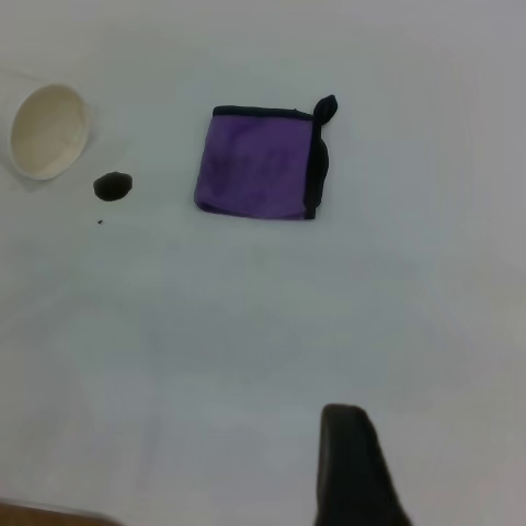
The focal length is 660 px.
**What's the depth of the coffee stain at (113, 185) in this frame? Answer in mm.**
Around 610 mm.

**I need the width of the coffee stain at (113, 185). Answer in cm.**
Around 3.5 cm.

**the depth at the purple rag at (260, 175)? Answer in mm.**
Around 593 mm.

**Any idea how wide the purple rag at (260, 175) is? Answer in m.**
Around 0.113 m.

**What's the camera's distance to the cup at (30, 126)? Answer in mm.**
Around 601 mm.

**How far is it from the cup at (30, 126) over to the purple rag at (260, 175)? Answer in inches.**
Around 8.3 in.

